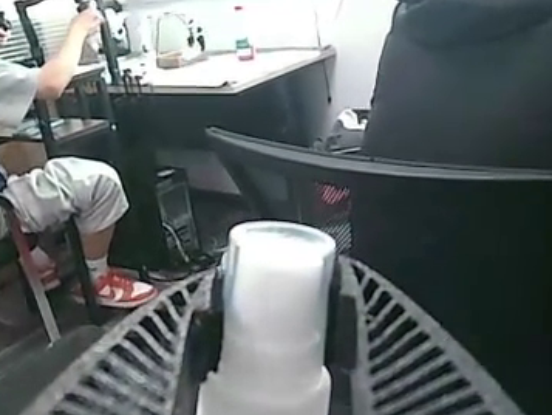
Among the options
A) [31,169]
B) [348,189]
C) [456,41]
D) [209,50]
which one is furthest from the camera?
[209,50]

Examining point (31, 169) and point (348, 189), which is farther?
point (31, 169)

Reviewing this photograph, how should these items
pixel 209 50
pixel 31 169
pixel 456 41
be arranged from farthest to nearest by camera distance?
pixel 209 50 > pixel 31 169 > pixel 456 41

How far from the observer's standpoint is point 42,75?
175.1cm

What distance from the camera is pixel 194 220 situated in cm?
237.5

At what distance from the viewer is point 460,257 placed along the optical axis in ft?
2.065

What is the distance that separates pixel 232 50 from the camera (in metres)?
2.502

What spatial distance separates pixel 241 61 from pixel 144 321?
2.209 m

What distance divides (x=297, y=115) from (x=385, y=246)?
1.764m

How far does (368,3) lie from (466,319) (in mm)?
1712

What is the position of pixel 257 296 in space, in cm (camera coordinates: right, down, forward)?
(-0.3, 1.6, 12.6)

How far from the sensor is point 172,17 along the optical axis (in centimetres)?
251.2

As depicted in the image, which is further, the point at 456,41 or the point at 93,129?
the point at 93,129

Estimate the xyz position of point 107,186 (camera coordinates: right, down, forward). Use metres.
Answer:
(-0.454, -0.058, 1.918)

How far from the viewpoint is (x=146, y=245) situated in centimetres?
228.7

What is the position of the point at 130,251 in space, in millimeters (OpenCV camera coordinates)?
(-461, 138, 2268)

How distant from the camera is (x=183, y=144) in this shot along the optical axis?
2.295m

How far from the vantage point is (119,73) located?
7.122 feet

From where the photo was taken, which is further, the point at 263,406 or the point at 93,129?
the point at 93,129

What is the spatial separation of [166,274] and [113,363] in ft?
7.315

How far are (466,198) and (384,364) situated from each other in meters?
0.505

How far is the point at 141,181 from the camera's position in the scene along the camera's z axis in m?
2.228

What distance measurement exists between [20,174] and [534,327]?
1542 mm
